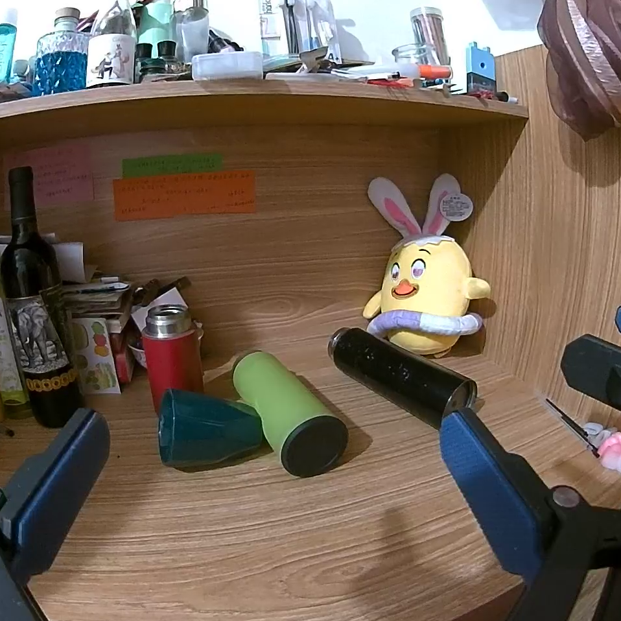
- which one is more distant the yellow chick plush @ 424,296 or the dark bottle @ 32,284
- The yellow chick plush
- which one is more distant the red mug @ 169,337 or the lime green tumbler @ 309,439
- The red mug
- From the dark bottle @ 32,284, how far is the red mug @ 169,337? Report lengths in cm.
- Approximately 15.8 centimeters
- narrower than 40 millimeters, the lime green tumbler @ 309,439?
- No
